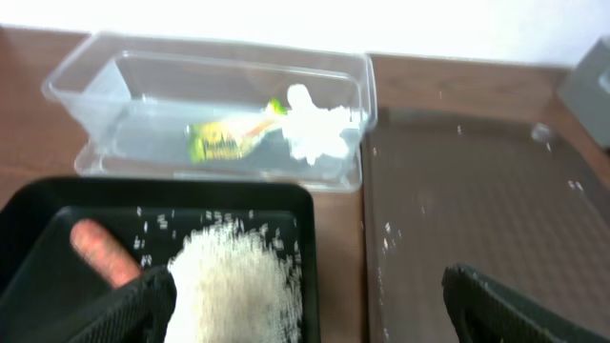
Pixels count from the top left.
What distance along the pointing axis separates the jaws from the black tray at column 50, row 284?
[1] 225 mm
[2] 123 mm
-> [2]
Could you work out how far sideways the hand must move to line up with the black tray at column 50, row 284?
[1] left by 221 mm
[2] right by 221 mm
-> [1]
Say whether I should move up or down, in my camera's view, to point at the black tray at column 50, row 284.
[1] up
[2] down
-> [2]
